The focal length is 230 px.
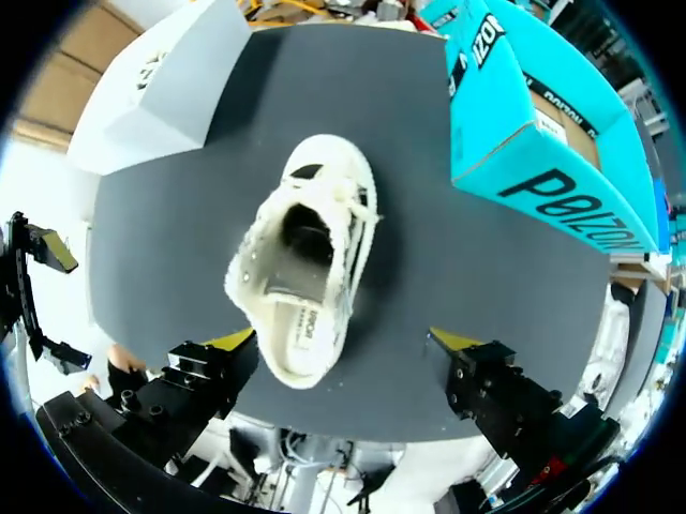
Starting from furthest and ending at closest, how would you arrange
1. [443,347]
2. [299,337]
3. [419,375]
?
[419,375]
[299,337]
[443,347]

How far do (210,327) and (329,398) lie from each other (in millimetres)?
183

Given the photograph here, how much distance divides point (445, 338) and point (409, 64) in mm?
355

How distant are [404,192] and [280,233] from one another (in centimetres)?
14.4

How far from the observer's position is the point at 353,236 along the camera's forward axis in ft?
0.623

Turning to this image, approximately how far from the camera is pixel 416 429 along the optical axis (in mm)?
239

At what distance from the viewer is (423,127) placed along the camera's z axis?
23.9cm

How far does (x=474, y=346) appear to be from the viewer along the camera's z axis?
8.0cm

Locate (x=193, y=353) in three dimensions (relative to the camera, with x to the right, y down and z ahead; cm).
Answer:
(-5.2, 3.5, 6.1)

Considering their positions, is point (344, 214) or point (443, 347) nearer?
point (443, 347)

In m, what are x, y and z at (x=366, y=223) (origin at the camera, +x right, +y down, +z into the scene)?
(0.020, -0.027, 0.203)

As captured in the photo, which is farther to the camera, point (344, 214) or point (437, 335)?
point (344, 214)

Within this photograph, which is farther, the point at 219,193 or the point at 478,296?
the point at 219,193

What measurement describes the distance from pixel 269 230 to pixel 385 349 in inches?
7.10

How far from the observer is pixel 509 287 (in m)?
0.231

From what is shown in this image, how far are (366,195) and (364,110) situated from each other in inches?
5.18

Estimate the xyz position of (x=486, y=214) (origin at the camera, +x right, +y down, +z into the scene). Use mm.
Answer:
(172, -47, 234)

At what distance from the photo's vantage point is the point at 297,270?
0.178 m

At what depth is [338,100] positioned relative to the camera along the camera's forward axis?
24.7cm

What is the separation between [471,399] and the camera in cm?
6.2

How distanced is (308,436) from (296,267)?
3.430ft

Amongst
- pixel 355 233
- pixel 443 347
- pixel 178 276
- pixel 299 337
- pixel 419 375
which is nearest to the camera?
pixel 443 347

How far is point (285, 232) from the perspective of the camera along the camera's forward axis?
0.606 feet
